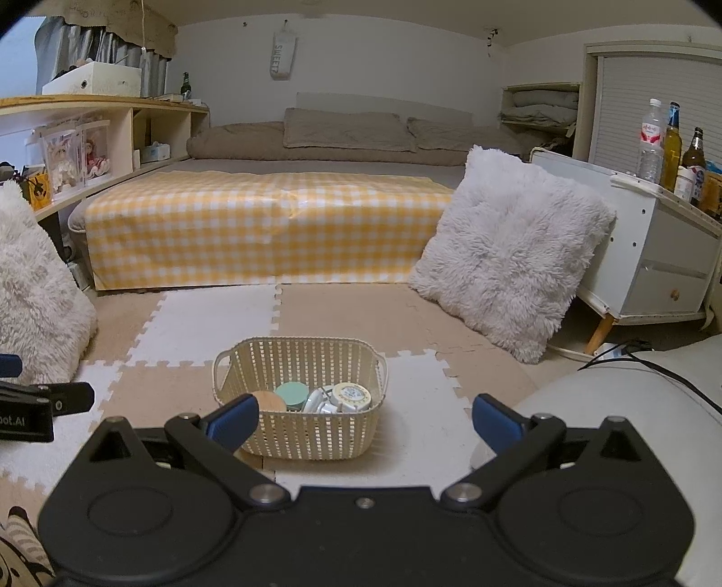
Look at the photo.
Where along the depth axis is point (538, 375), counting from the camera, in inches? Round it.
21
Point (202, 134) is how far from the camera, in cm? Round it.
146
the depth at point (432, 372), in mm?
538
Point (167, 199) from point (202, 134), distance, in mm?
1185
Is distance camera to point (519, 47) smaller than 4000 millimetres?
Yes
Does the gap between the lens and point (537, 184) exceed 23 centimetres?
Yes
